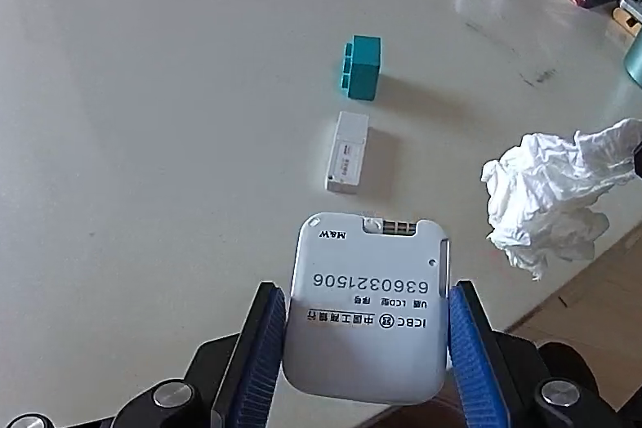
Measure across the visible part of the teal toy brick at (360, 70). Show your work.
Physical size ≈ 4.3 cm
Edge pixels: (356, 98), (365, 36)
Size in pixels = √((365 − 356)² + (98 − 36)²) = 63 px
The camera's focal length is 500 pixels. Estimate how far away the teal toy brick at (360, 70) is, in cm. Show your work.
Distance = focal length × physical size / size in pixels = 500 × 4.3 / 63 = 34.1 cm
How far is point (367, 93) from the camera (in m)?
0.34
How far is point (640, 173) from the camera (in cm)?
15.5
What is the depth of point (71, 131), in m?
0.30
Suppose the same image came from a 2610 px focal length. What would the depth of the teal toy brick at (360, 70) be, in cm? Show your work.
Distance = focal length × physical size / size in pixels = 2610 × 4.3 / 63 = 178.1 cm
